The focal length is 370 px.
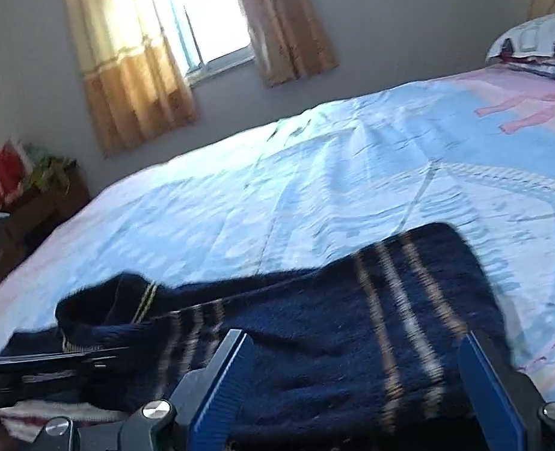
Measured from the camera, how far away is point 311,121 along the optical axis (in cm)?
100.3

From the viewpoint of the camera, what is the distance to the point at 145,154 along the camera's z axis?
7.279ft

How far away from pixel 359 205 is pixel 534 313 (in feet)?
0.779

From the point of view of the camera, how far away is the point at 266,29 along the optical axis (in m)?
1.735

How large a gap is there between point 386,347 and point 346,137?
20.93 inches

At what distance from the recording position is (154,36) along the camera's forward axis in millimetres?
1877

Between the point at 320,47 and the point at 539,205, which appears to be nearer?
the point at 539,205

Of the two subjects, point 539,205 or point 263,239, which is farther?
point 263,239

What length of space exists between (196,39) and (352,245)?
208.7cm

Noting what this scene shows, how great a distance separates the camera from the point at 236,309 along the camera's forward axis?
0.839 ft

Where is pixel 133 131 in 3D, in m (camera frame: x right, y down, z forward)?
(-0.915, -0.577, 2.124)

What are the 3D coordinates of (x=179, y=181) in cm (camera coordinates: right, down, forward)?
(-23.3, -10.1, 84.1)

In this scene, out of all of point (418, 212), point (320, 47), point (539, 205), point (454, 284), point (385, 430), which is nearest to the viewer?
point (385, 430)

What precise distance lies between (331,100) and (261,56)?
45.3 cm

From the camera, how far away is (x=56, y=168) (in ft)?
7.035

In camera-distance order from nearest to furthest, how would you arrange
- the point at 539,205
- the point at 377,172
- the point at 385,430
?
1. the point at 385,430
2. the point at 539,205
3. the point at 377,172

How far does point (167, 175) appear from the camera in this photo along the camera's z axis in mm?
1007

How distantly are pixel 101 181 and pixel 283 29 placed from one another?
5.090 ft

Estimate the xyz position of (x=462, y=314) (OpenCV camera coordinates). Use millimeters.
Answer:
(89, 43, 158)

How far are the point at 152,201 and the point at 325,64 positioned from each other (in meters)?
1.392

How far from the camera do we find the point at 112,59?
196.3cm

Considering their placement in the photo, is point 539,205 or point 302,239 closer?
point 539,205

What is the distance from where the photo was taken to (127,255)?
544mm
